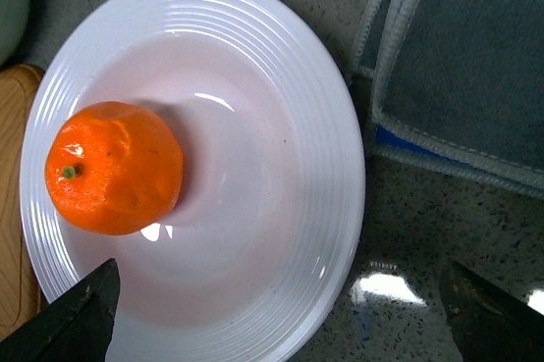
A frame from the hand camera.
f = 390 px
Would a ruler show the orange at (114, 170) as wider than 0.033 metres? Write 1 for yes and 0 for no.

1

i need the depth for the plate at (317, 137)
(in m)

0.170

